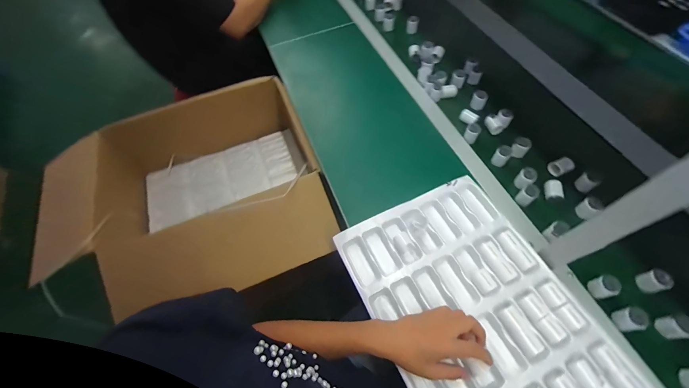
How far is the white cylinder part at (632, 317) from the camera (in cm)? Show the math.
Edge pixels: (612, 320), (648, 316)
Actual span ≈ 6.0 cm
Apparent span = √((648 − 612)² + (320 − 316)²) = 36 px
Focal length ≈ 290 px
Depth = focal length × actual span / apparent span = 290 × 6.0 / 36 = 48.3 cm
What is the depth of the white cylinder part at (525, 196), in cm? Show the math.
Edge pixels: (517, 203), (537, 186)
Actual span ≈ 5.5 cm
Apparent span = √((537 − 517)² + (203 − 186)²) = 26 px
Depth = focal length × actual span / apparent span = 290 × 5.5 / 26 = 61.3 cm
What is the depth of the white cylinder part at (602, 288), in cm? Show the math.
Edge pixels: (586, 286), (621, 286)
Actual span ≈ 6.1 cm
Apparent span = 621 − 586 = 35 px
Depth = focal length × actual span / apparent span = 290 × 6.1 / 35 = 50.5 cm
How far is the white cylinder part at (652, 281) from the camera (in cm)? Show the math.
Edge pixels: (636, 285), (671, 276)
Actual span ≈ 6.2 cm
Apparent span = √((671 − 636)² + (285 − 276)²) = 36 px
Depth = focal length × actual span / apparent span = 290 × 6.2 / 36 = 49.9 cm
